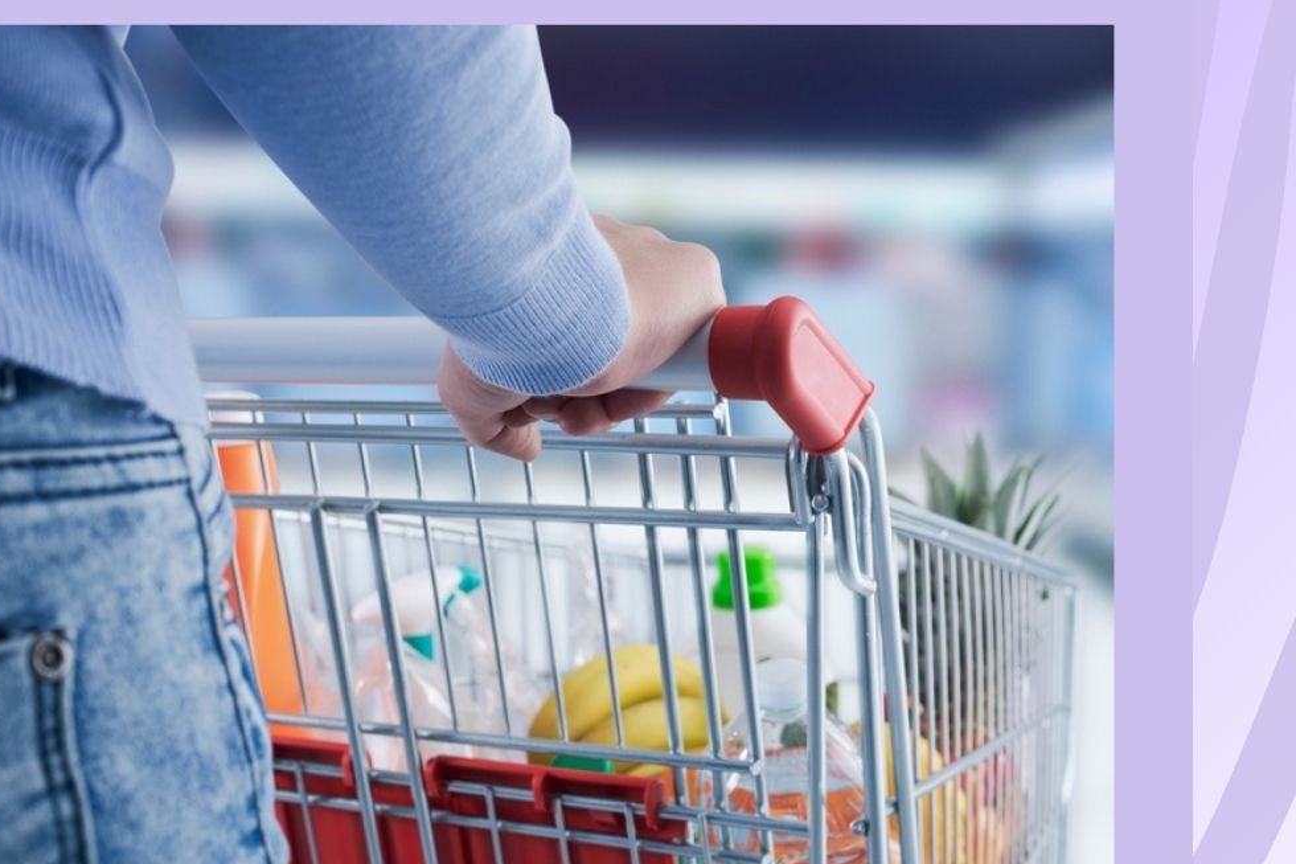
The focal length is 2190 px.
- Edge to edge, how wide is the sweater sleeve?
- around 12.9 centimetres
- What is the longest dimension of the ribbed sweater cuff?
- around 9.5 centimetres
